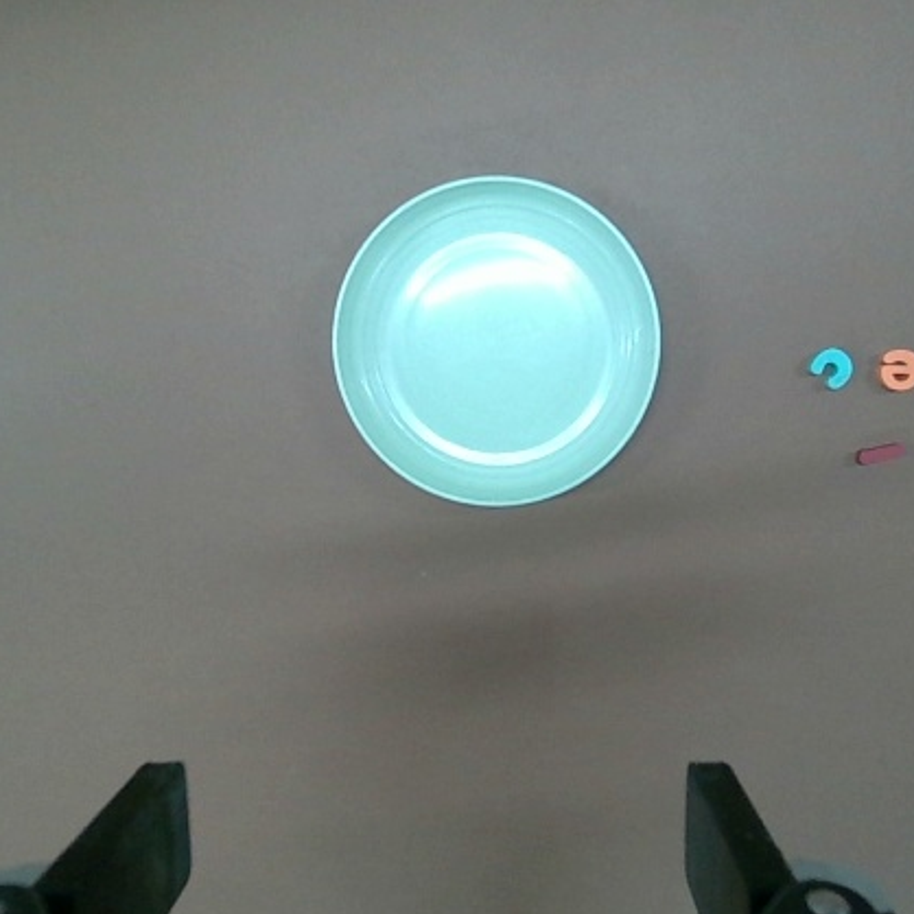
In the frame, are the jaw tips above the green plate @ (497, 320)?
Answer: No.
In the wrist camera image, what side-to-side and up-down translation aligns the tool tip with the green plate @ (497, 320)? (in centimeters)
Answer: Right by 1.3 cm and up by 11.6 cm.
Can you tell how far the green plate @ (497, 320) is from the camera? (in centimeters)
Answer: 52.5 cm.
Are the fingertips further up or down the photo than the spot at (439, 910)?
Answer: Up.
